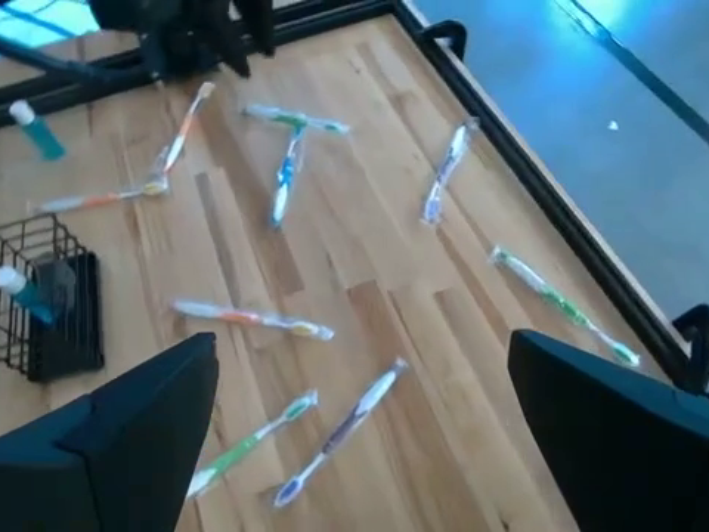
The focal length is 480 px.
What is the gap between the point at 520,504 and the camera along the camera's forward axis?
1.511 feet

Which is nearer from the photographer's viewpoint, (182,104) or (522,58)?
(182,104)

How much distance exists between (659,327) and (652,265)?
123.3 centimetres

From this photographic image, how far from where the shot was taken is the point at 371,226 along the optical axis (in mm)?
617

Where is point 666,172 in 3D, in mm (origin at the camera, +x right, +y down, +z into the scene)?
(1122, -338, 1772)

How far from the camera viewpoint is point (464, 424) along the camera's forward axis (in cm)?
49.6

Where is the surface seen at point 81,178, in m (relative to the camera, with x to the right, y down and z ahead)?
(-0.394, -0.127, 0.664)

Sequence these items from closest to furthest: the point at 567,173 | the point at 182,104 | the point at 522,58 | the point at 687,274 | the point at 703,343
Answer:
the point at 703,343, the point at 182,104, the point at 687,274, the point at 567,173, the point at 522,58

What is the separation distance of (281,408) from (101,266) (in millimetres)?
302

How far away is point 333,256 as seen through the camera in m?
0.596

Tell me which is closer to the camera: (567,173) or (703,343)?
(703,343)

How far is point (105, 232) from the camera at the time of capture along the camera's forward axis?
24.31 inches

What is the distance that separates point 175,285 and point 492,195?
42.3cm

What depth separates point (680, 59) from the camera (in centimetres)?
206.4

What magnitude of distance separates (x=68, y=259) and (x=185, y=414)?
59.8cm

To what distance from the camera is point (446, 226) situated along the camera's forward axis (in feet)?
2.017

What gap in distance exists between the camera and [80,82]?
71.8 centimetres
